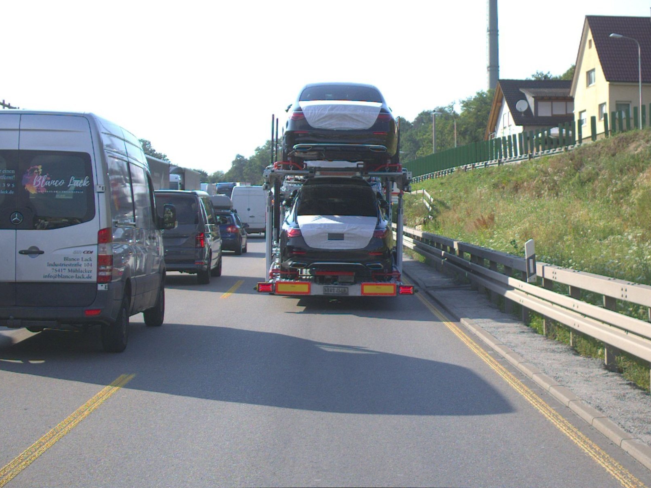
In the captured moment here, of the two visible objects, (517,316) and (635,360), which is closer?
(635,360)

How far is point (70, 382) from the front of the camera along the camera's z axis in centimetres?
1291

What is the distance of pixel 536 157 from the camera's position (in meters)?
75.3

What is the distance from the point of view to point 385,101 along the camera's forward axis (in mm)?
22194

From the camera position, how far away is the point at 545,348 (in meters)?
16.0

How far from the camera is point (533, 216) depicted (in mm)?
46430

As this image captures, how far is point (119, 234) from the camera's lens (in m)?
14.3

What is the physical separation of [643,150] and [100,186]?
149ft

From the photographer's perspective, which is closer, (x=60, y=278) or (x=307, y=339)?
(x=60, y=278)

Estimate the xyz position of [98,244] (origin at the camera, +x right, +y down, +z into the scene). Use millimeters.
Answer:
(-2288, 1, 14084)

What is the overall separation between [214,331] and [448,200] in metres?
53.8

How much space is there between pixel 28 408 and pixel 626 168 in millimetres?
45288

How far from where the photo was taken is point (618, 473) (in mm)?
8566

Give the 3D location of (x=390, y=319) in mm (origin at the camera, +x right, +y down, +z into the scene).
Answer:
(983, 1134, 21018)

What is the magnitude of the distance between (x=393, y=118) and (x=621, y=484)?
14.0 meters

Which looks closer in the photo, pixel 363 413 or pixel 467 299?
pixel 363 413

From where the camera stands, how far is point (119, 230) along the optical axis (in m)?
14.5

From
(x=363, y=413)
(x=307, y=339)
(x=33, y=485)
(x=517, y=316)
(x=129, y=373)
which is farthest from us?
(x=517, y=316)

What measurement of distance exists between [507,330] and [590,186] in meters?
39.2

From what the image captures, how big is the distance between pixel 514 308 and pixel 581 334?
20.7 ft

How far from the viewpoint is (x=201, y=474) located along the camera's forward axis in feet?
27.6

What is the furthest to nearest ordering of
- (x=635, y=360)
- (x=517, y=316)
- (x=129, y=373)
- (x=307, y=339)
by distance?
1. (x=517, y=316)
2. (x=307, y=339)
3. (x=129, y=373)
4. (x=635, y=360)

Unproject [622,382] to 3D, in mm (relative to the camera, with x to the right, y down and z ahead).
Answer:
(2719, 1263, 12748)
